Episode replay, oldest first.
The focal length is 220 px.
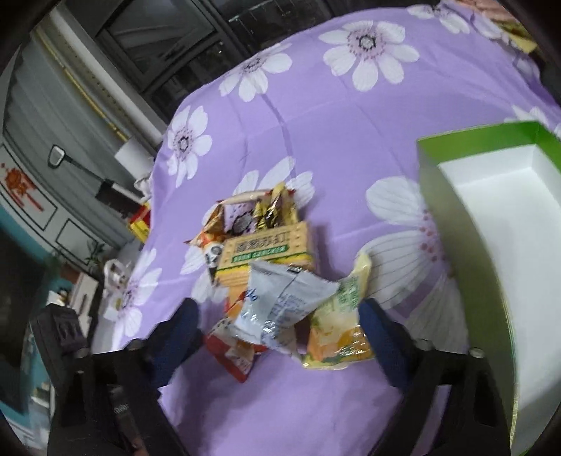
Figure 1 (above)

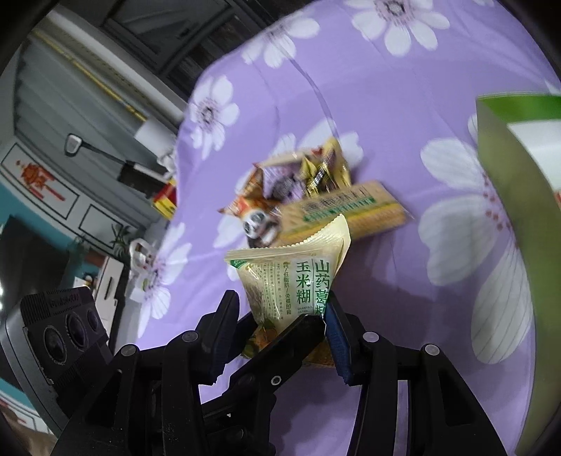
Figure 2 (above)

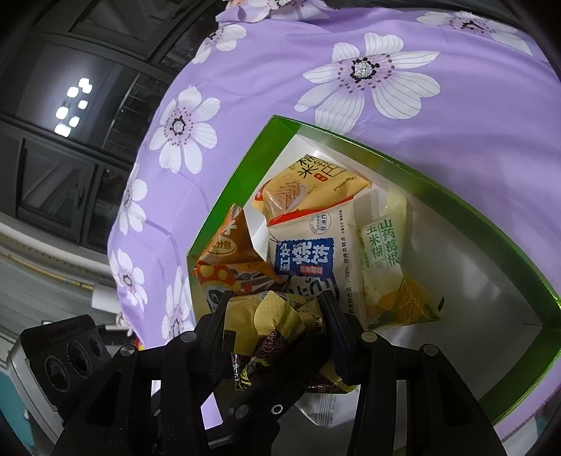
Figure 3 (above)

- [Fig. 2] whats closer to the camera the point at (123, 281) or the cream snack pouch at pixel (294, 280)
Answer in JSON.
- {"result": "cream snack pouch at pixel (294, 280)"}
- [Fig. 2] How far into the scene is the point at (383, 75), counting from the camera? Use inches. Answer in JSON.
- {"result_in": 11}
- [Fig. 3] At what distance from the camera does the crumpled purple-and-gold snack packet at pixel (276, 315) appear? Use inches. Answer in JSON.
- {"result_in": 3}
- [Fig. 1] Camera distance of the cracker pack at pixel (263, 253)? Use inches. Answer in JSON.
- {"result_in": 8}
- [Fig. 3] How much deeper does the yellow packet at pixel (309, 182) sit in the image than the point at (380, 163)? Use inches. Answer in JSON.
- {"result_in": 3}
